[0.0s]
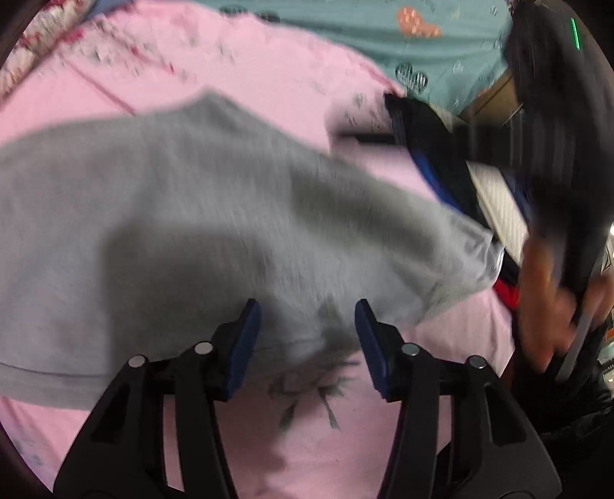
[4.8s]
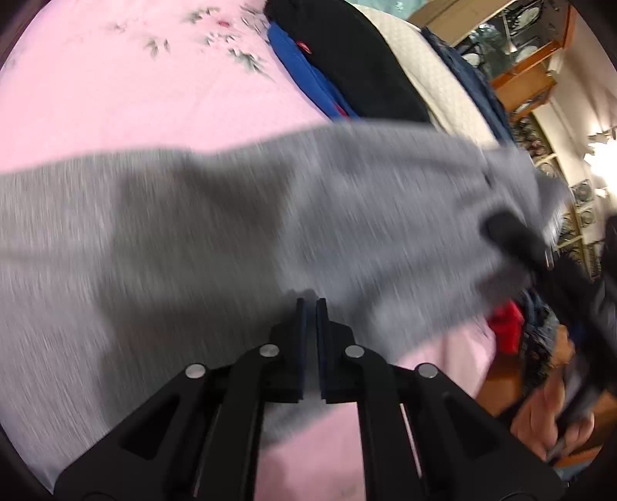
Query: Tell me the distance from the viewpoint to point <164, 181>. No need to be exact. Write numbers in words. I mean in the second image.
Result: eleven centimetres
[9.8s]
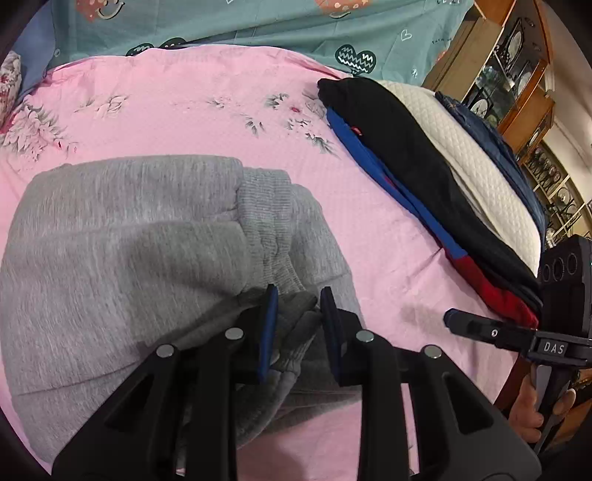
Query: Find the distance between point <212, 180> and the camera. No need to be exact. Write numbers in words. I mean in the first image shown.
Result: sixteen centimetres
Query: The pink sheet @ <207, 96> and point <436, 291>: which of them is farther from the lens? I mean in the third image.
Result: the pink sheet @ <207, 96>
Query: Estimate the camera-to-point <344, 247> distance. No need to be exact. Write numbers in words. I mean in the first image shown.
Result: nineteen centimetres
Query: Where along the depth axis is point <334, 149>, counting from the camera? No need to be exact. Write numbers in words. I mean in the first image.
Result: twenty-eight centimetres
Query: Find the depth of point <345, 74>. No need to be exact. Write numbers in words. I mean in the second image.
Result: twenty-two centimetres
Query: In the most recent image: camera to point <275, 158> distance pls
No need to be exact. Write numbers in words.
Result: twenty-seven centimetres
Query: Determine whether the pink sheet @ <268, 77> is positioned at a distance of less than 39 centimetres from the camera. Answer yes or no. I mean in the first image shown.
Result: yes
